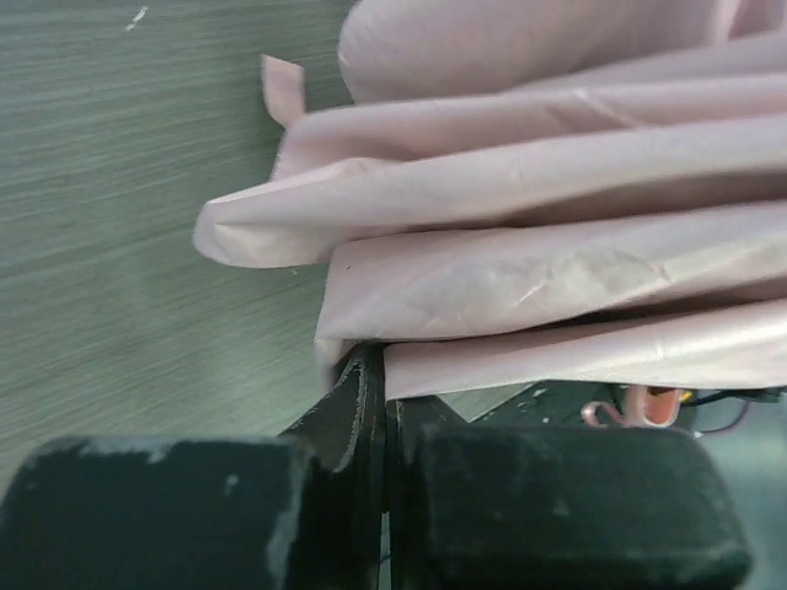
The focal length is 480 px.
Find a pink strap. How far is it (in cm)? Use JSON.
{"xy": [283, 76], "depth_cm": 36.7}
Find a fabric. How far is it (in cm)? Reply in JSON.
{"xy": [545, 193], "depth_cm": 10.3}
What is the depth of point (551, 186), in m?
0.102
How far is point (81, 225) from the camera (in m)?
0.301
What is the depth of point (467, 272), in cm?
10.2
